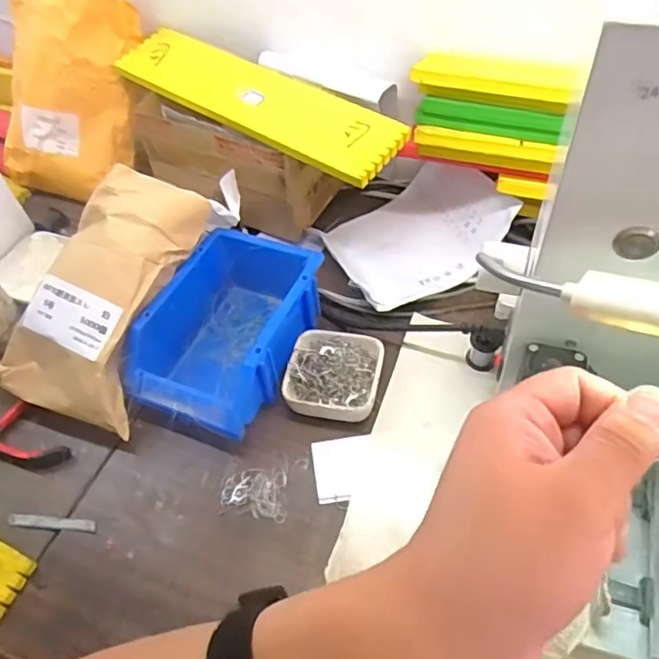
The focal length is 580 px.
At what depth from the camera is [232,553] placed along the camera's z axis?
44.7cm

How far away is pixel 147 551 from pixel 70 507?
8.4 cm

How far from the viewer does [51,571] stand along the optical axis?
448 mm

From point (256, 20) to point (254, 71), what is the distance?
2.28 inches

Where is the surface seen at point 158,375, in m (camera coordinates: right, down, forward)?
(-0.153, 0.042, 0.515)

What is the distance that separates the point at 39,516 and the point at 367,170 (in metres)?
0.409

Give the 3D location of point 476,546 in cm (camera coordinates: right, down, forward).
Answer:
(5.2, 7.7, 20.3)

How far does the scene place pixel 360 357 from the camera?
20.60 inches

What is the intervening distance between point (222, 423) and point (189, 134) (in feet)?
1.023

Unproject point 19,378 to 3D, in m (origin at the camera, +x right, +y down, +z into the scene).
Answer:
(-0.281, 0.045, 0.522)

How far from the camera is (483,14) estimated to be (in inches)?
24.90

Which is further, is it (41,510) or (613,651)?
(41,510)

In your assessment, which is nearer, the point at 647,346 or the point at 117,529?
the point at 647,346

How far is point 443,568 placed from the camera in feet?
0.677

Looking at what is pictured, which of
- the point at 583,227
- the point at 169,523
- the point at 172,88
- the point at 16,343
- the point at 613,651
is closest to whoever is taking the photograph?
the point at 583,227

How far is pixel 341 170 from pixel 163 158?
0.236 m

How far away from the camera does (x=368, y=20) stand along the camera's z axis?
61.9cm

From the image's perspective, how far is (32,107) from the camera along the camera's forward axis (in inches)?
26.85

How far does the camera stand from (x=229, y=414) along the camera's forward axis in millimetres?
473

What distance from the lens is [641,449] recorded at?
0.699 feet

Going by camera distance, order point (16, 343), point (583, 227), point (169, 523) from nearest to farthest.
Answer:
point (583, 227)
point (169, 523)
point (16, 343)

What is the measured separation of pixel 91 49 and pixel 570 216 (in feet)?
1.926

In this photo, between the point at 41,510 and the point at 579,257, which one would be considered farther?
the point at 41,510
